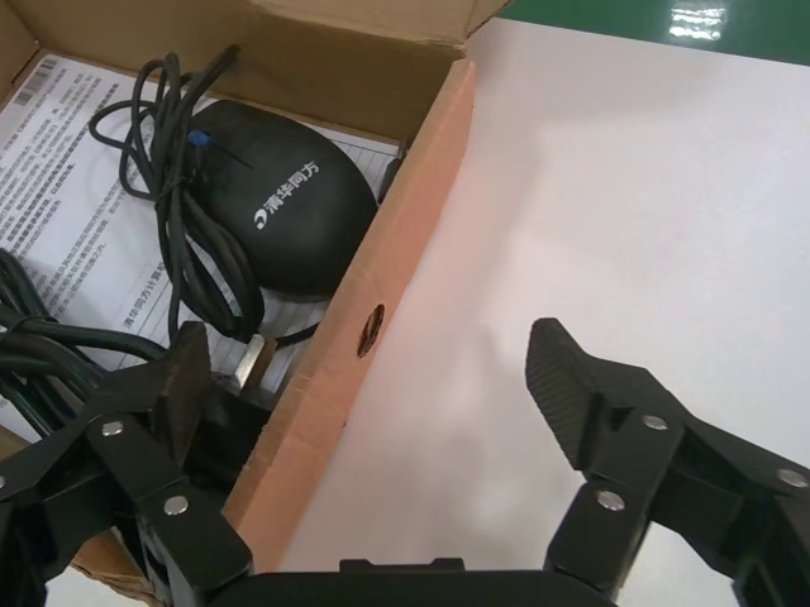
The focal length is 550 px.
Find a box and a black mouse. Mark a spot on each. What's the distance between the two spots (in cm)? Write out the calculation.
Box: at (356, 63), depth ≈ 20.1 cm
Black mouse: at (277, 183), depth ≈ 18.8 cm
Difference across the image ≈ 5.4 cm
Depth difference = 20.1 − 18.8 = 1.3 cm
Straight-line distance = √(difference across the image² + depth difference²) = √(5.4² + 1.3²) = 5.6 cm
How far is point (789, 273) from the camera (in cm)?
18.4
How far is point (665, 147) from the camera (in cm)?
20.6
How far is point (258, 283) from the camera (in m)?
0.191
